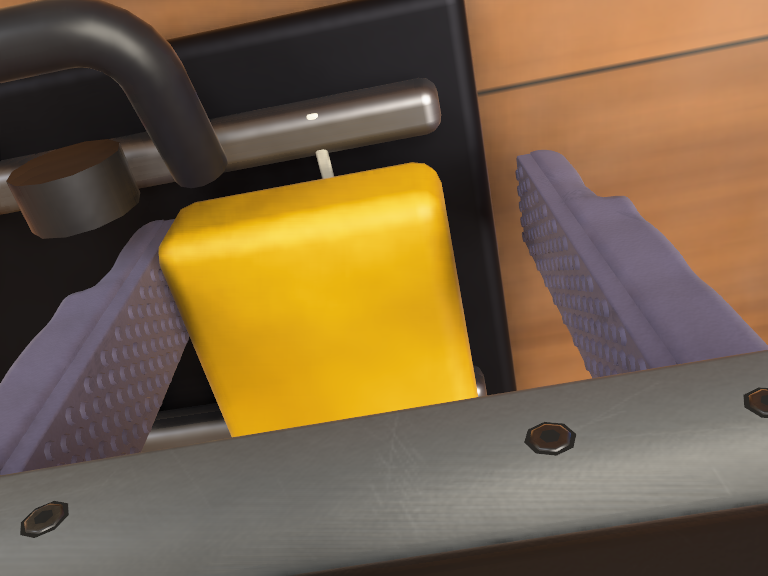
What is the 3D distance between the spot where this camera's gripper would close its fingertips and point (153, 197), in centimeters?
5.7

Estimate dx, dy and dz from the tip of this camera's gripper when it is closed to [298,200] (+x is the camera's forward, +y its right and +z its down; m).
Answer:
(-0.025, -0.011, -0.005)

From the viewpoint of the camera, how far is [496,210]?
208 millimetres

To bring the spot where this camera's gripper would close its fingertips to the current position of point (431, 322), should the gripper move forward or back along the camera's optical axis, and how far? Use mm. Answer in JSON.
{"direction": "back", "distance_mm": 22}

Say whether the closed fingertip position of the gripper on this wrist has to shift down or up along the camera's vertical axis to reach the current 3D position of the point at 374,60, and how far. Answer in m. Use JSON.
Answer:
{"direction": "up", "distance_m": 0.041}

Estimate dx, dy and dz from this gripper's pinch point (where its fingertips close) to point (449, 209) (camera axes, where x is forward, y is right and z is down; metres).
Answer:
(0.012, 0.026, -0.007)

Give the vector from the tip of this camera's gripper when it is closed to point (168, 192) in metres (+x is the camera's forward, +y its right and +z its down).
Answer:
(0.010, -0.051, -0.011)

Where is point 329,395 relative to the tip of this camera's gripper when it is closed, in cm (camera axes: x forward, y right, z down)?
(-1.0, -0.6, 4.1)

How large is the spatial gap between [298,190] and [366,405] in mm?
55

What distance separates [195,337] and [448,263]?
0.061 meters

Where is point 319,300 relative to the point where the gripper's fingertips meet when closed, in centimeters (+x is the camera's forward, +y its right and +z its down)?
(-2.4, -0.7, 1.8)

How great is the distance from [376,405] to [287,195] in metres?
0.055

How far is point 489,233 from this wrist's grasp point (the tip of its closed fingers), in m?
0.041

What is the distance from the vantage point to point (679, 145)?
0.197m

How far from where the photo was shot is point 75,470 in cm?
7.8

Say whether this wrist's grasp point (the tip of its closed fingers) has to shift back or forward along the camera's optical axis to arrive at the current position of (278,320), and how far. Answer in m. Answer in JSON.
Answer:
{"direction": "back", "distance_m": 0.021}

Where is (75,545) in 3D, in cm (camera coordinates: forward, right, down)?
(6.7, -2.9, 2.4)

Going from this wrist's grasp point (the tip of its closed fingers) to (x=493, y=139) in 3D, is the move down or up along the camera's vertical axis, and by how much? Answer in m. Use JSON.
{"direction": "up", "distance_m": 0.026}

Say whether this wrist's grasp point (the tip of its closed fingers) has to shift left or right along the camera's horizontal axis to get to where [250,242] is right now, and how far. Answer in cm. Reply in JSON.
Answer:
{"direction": "left", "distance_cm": 2.1}

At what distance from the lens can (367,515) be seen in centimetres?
6.4
